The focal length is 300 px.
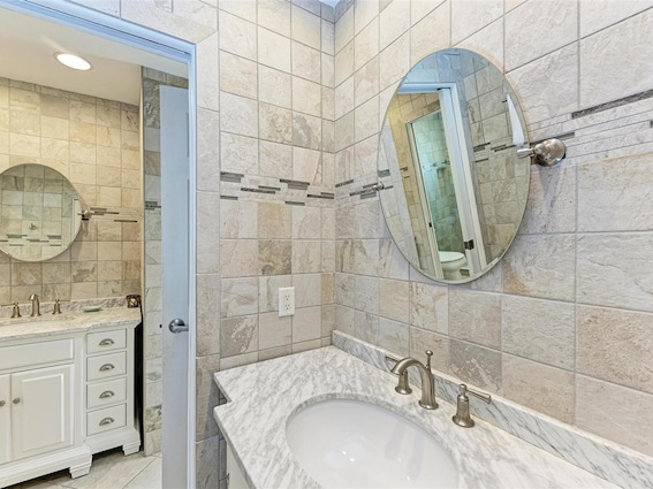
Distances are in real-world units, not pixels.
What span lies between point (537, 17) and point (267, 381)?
127cm

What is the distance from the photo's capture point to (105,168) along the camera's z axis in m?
2.16

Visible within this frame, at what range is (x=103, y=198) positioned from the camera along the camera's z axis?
215 cm

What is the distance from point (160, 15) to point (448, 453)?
5.15 ft

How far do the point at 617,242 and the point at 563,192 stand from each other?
0.14 metres

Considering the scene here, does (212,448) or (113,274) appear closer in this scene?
(212,448)

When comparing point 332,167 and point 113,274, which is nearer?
point 332,167

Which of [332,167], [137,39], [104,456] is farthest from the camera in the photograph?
[104,456]

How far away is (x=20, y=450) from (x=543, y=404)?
2425 millimetres

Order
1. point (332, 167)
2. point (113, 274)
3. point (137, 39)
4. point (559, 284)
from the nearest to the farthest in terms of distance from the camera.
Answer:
point (559, 284) → point (137, 39) → point (332, 167) → point (113, 274)

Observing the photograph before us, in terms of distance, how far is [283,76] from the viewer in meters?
1.26

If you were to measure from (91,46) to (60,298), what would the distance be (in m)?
1.61

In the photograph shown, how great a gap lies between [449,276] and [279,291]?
0.67m

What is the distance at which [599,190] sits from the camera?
0.62 m

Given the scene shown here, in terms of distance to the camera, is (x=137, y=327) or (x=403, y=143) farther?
(x=137, y=327)

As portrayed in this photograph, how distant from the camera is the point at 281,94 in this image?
4.09 ft

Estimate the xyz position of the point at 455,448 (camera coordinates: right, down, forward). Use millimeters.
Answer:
(297, 471, 688)

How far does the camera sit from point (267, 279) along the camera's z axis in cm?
122

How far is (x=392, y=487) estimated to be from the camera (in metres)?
0.79

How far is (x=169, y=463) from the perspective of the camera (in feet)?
4.61

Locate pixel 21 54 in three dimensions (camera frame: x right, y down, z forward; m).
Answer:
(-1.67, -1.04, 1.59)

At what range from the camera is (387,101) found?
113 centimetres

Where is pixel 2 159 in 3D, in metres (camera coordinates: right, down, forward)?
(-2.05, -0.54, 1.84)
